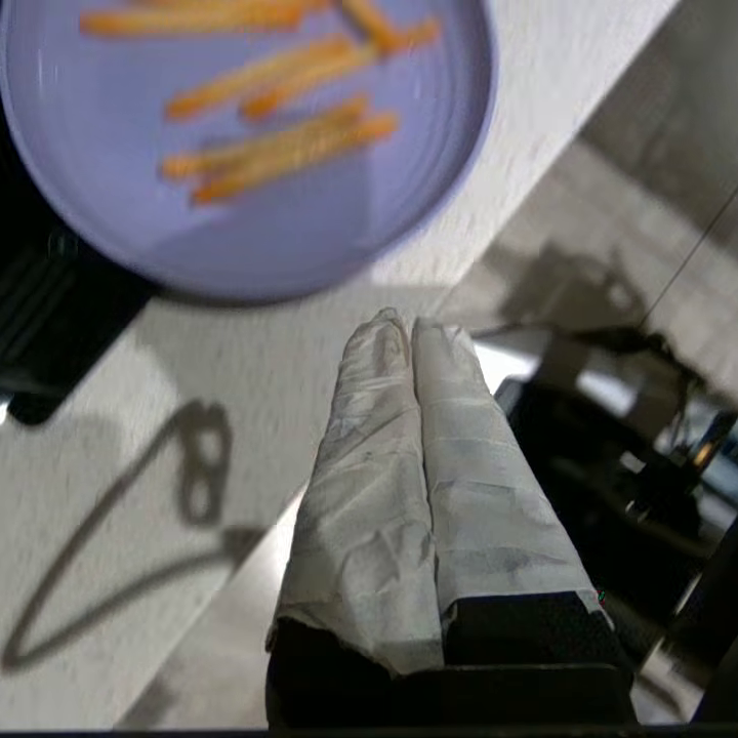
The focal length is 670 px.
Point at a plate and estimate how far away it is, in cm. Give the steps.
Location: (276, 244)
Opposite edges: (17, 150), (477, 150)
Apparent span = 477 - 17 = 460 px
Actual span ≈ 18.9 cm
Depth = focal length * actual span / apparent span = 670 * 18.9 / 460 = 27.5 cm
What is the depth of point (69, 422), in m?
0.282
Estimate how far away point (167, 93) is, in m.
0.290
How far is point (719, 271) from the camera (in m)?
1.100
